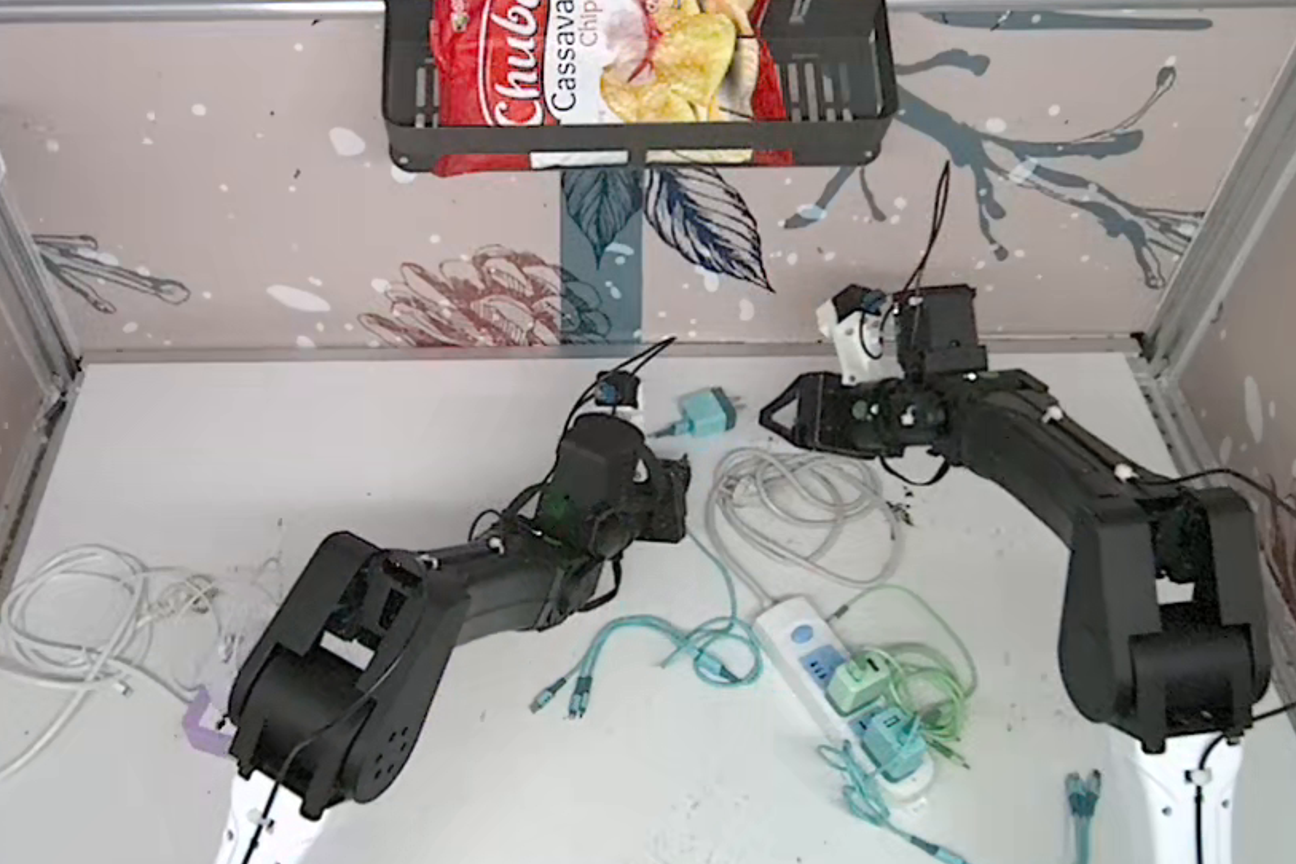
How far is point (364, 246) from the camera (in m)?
1.20
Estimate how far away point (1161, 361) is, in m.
1.28
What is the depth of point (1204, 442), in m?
1.22
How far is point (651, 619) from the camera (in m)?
1.02
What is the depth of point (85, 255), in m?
1.20
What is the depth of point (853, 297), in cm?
101.6
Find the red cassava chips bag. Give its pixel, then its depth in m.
(526, 31), 0.908 m
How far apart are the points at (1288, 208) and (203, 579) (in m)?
1.08
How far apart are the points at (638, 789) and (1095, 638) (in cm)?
40.6
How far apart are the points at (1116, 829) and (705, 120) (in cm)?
57.5
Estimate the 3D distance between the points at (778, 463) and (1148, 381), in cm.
47.3
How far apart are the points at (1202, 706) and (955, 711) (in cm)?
31.8
